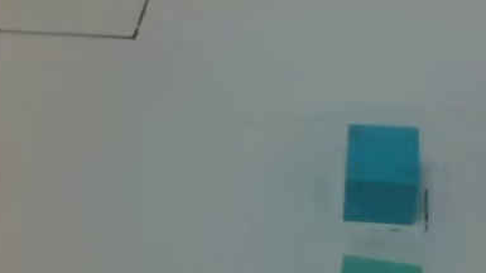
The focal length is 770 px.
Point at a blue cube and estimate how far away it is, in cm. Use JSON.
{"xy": [381, 195], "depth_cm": 42.3}
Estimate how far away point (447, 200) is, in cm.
45.2
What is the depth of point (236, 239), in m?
0.431
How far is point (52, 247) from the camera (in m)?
0.425
